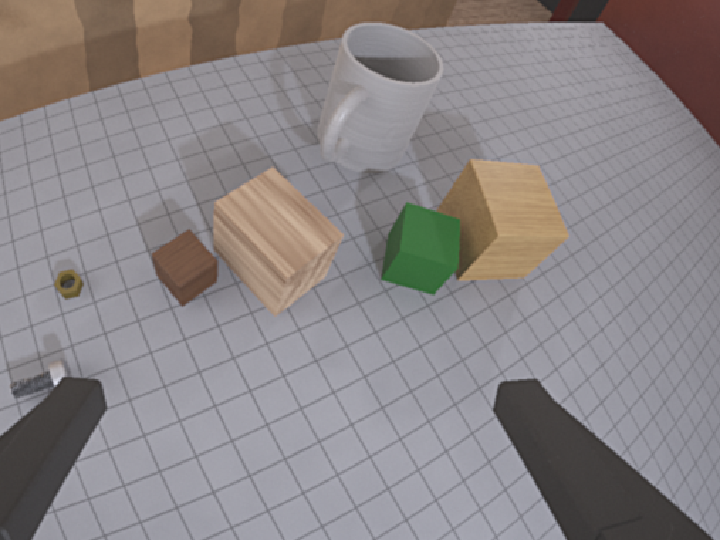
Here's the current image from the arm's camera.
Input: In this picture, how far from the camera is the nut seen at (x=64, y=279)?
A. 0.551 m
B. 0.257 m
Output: B
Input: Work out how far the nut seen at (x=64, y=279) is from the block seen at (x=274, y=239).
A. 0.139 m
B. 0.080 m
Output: A
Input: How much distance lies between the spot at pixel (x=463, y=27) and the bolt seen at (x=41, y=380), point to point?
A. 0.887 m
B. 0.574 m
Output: B
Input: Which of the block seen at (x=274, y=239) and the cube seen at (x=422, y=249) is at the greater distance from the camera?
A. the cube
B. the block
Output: A
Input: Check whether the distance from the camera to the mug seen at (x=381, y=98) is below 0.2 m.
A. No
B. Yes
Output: A
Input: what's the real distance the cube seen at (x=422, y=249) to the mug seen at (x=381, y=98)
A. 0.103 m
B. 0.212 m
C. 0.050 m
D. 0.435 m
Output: A
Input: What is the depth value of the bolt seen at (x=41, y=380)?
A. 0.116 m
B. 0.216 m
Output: B
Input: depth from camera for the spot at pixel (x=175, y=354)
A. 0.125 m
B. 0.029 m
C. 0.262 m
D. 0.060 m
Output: C
